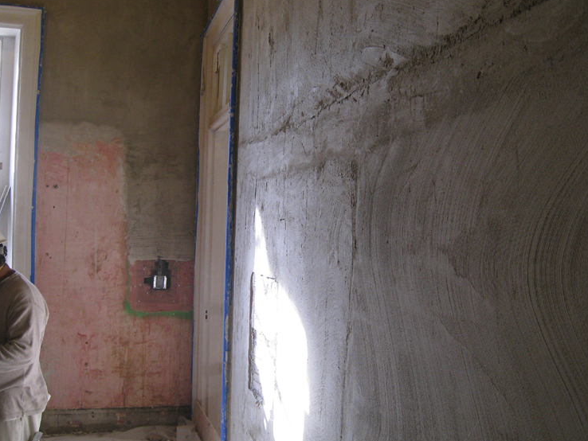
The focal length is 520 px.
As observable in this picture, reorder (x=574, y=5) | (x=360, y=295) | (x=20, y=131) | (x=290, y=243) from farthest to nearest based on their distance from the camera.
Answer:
(x=20, y=131), (x=290, y=243), (x=360, y=295), (x=574, y=5)

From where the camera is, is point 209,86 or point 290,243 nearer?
point 290,243

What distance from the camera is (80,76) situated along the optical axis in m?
3.78

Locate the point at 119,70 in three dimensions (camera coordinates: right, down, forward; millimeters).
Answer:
(-1300, -1114, 3858)

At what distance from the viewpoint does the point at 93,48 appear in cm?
381

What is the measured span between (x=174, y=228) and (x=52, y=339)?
119cm

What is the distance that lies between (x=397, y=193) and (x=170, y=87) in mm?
3115

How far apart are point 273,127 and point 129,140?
203 centimetres

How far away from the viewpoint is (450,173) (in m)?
1.03

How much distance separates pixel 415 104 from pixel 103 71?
3252 mm

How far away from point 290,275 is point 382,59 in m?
0.88

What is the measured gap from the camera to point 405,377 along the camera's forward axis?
1160 millimetres

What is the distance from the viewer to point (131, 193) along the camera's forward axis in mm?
3865

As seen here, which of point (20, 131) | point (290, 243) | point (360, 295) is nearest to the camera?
point (360, 295)

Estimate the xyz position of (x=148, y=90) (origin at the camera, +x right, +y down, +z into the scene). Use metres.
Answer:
(-1.09, -0.98, 3.91)

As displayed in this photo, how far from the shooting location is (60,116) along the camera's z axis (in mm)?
3746

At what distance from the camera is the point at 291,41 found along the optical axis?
6.62ft

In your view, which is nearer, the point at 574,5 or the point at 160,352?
the point at 574,5

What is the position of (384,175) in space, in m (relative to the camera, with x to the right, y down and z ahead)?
(0.22, -0.11, 1.29)

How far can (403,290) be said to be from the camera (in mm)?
1184

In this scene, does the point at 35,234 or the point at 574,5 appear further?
the point at 35,234

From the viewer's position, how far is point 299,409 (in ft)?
5.82

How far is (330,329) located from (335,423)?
266 mm
